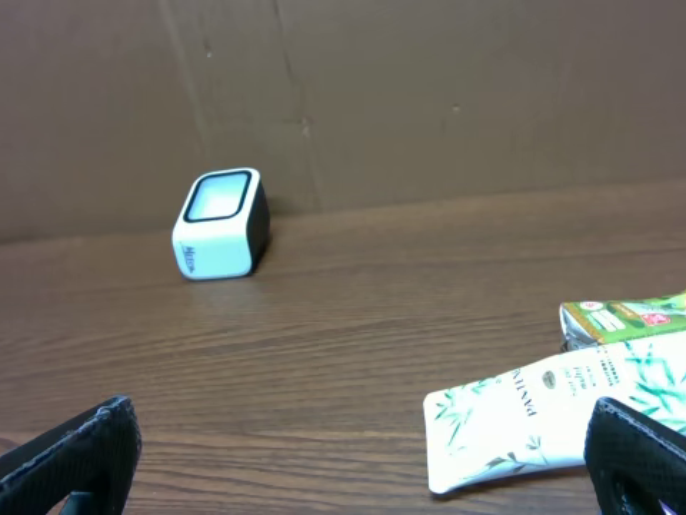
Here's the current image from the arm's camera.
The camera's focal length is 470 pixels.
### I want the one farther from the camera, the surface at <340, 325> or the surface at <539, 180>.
The surface at <539, 180>.

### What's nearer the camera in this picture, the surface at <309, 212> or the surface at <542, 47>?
The surface at <542, 47>.

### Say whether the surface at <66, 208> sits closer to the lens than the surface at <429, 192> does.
No.

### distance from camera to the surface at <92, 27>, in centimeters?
Around 58.9 cm.

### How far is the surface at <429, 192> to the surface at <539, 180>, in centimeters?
Around 13.8 cm.

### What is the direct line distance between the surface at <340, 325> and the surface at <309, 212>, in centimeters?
Around 27.1 cm.

